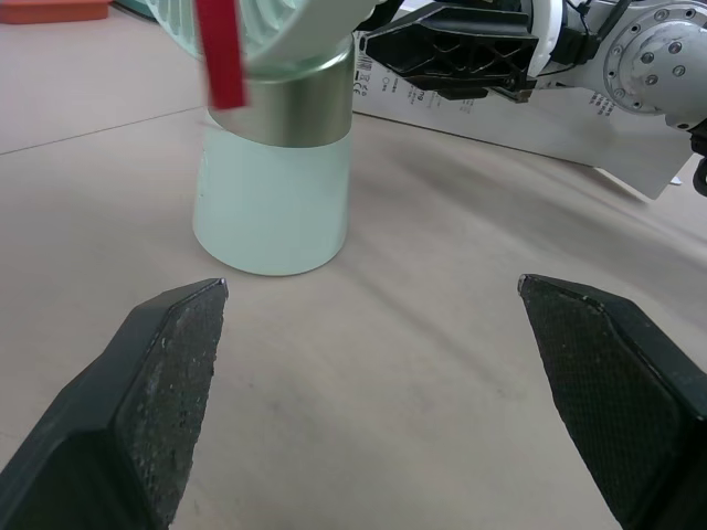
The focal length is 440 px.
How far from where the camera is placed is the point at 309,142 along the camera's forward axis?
0.17 m

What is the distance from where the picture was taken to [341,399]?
0.16 meters

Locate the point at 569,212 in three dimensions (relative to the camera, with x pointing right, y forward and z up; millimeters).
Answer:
(153, 305, 38)

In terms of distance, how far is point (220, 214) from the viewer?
19.2 cm

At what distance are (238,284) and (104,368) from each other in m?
0.14

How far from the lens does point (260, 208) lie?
0.19 metres

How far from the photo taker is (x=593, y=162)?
36.4 centimetres

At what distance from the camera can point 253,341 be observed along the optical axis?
0.567 feet

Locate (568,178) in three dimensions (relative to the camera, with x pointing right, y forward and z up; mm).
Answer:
(173, 347, 71)

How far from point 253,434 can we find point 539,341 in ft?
0.32

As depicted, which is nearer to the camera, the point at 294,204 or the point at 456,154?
the point at 294,204

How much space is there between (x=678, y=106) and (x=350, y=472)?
0.26m

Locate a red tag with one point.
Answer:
(222, 51)

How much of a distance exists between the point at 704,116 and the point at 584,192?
101 mm

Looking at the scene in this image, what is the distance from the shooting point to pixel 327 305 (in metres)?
0.20

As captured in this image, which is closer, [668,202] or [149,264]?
[149,264]

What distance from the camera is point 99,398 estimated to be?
0.188ft

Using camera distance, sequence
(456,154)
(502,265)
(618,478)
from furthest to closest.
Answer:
(456,154), (502,265), (618,478)
